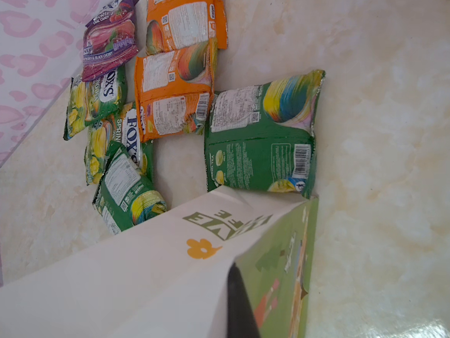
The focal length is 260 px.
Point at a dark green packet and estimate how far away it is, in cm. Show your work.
Pixel: (259, 134)
Edge pixels: (258, 190), (266, 84)
Apparent size = √((266 − 258)² + (190 − 84)²) = 106 px
Actual size ≈ 11.5 cm
Distance from the camera = focal length × actual size ÷ apparent size = 260 × 11.5 ÷ 106 = 28.2 cm
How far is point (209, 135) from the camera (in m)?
0.341
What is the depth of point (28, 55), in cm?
54.2
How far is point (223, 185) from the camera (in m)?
0.308
